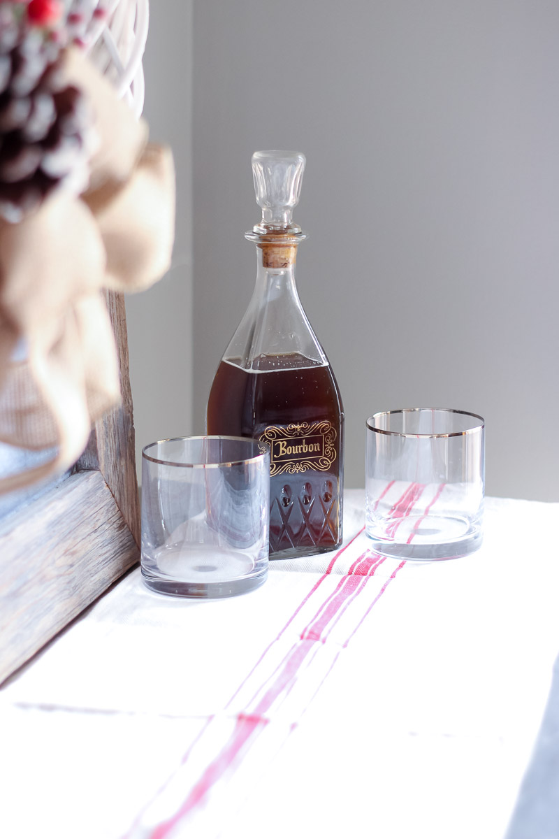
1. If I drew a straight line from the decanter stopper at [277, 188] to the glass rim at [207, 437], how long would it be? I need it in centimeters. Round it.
It comes to 18 centimeters.
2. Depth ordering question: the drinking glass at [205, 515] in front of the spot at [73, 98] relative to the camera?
No.
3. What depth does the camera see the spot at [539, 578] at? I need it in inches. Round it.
Approximately 36 inches.
